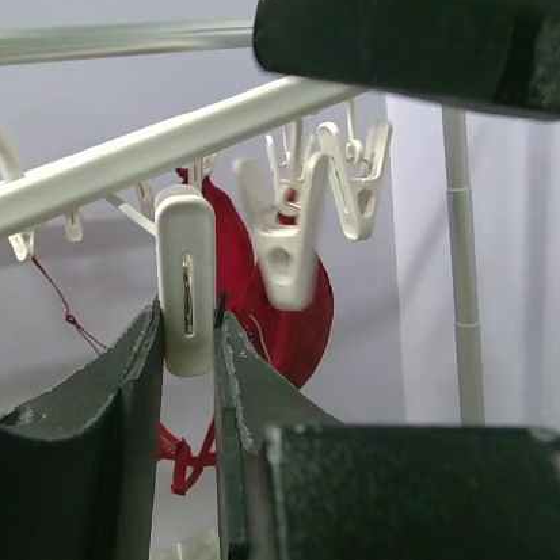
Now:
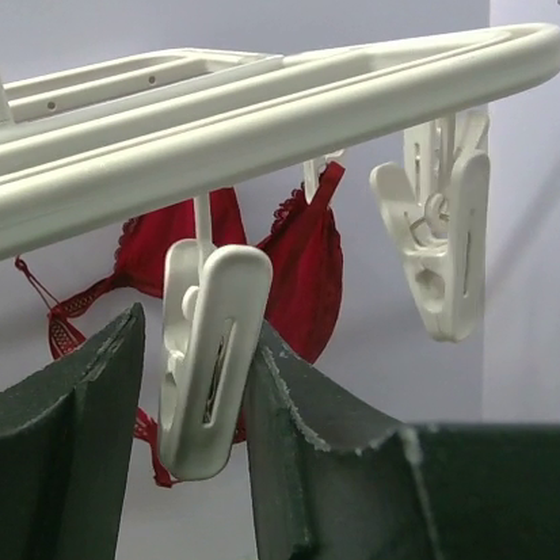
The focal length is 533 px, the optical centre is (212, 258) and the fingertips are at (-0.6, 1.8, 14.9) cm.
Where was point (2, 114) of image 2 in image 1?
[16, 174]
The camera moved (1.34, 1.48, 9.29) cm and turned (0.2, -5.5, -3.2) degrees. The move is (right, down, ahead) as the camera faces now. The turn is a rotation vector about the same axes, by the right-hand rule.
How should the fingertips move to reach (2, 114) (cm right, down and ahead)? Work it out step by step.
Match in image 1: (16, 174)
Lens distortion: small
Corrected for the turn = (16, 174) rotated by (-0.2, 5.5, 3.2) degrees = (77, 169)
Parallax in x = 77 − 2 = 75 px
Pixels from centre = 77 − 212 = -135 px
Depth = (focal length × move right − pixels from centre × move ahead) ÷ parallax = (533 × 1.34 − (-135) × 9.29) ÷ 75 = (714.22 − (-1254.15)) ÷ 75 = 1968.37 ÷ 75 = 26.2 cm
Right of the camera = (x − centre x) × depth ÷ focal length = (2 − 212) × 26.2 ÷ 533 = -10.3 cm
Down from the camera = (y − centre y) × depth ÷ focal length = (114 − 258) × 26.2 ÷ 533 = -7.1 cm
From the fingertips = (right, down, depth) − fingertips = (-10.3, -7.1, 26.2) − (-0.6, 1.8, 14.9) = (-9.7, -8.9, 11.3) cm
Between the fingers? no
